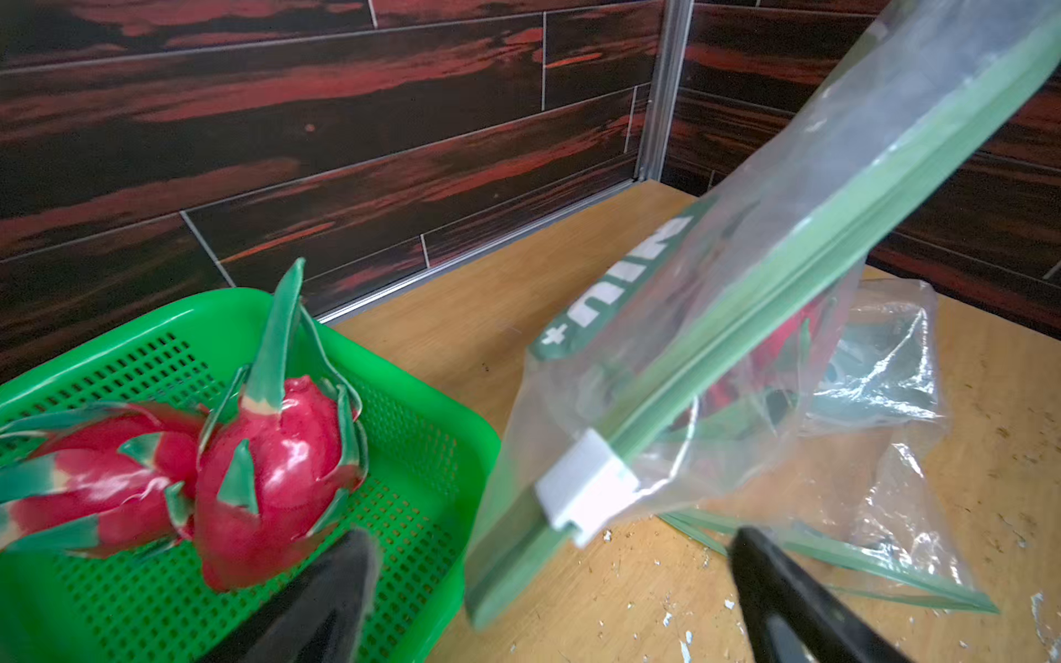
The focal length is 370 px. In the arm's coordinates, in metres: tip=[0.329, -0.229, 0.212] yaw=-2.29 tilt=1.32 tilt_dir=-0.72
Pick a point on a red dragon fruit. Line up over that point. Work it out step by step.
Red dragon fruit: pixel (112, 438)
Going straight down, the gripper lands: below the image
Offset right in the image ≈ -0.271 m
Offset up in the image ≈ 0.098 m
Image right, in the arm's axes = (cos(yaw), sin(yaw)) = (cos(-2.29), sin(-2.29)) = (-0.659, -0.752)
Image up, in the arm's axes = (-sin(yaw), cos(yaw)) = (0.752, -0.659)
Move = offset right · image right + offset up · image up = -0.271 · (-0.659, -0.752) + 0.098 · (0.752, -0.659) = (0.252, 0.139) m
New position = tip + move = (0.329, -0.229) + (0.252, 0.139) = (0.581, -0.090) m
Length of the move = √(0.252² + 0.139²) = 0.288 m
Lined up before moving (within 0.02 m)? 0.288 ≥ 0.02, so no
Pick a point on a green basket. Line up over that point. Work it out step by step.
Green basket: pixel (130, 609)
Going straight down, the gripper lands: below the image
Offset right in the image ≈ -0.285 m
Offset up in the image ≈ 0.039 m
Image right, in the arm's axes = (cos(yaw), sin(yaw)) = (cos(-2.29), sin(-2.29)) = (-0.659, -0.752)
Image up, in the arm's axes = (-sin(yaw), cos(yaw)) = (0.752, -0.659)
Move = offset right · image right + offset up · image up = -0.285 · (-0.659, -0.752) + 0.039 · (0.752, -0.659) = (0.217, 0.189) m
New position = tip + move = (0.329, -0.229) + (0.217, 0.189) = (0.546, -0.040) m
Length of the move = √(0.217² + 0.189²) = 0.288 m
Lined up before moving (within 0.02 m)? 0.288 ≥ 0.02, so no
